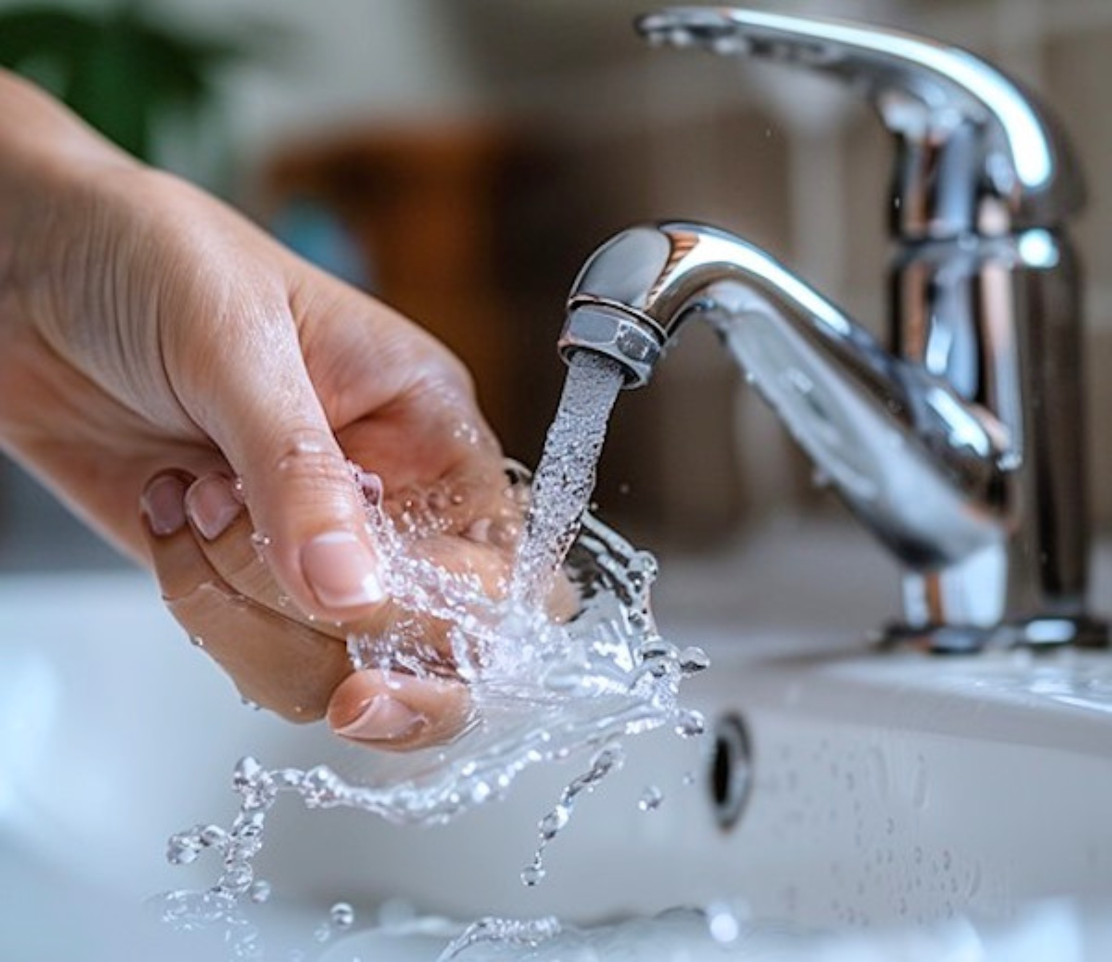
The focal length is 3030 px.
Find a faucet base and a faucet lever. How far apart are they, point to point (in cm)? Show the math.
Faucet base: pixel (999, 636), depth ≈ 71.2 cm
Faucet lever: pixel (927, 115), depth ≈ 70.1 cm
Offset in the image plane ≈ 12.2 cm
Depth offset = 71.2 − 70.1 = 1.1 cm
Straight-line distance = √(offset in the image plane² + depth offset²) = √(12.2² + 1.1²) = 12.2 cm
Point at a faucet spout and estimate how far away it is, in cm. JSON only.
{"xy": [846, 416], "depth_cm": 69.0}
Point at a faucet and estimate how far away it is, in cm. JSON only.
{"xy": [949, 353], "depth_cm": 71.4}
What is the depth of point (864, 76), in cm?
70.1
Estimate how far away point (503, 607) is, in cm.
62.4
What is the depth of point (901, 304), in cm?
72.3
